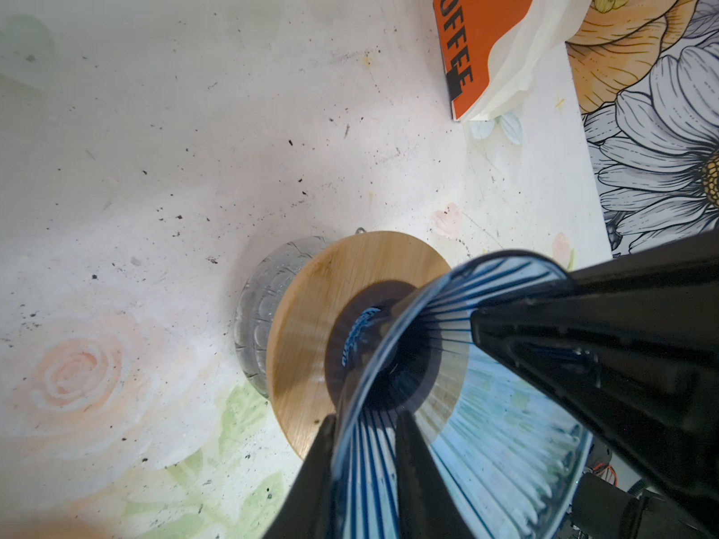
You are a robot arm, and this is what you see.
The depth at pixel (28, 305) is 16 cm.
The vector from pixel (128, 23) to pixel (43, 419) has a length of 21 cm.
In camera coordinates, pixel (43, 419) has a depth of 17 cm.
Between pixel (581, 371) and pixel (51, 102), the one more in the foreground is pixel (581, 371).
In camera coordinates, pixel (228, 432) has a depth of 21 cm.
Between pixel (581, 371) and pixel (28, 305), the distance is 25 cm.
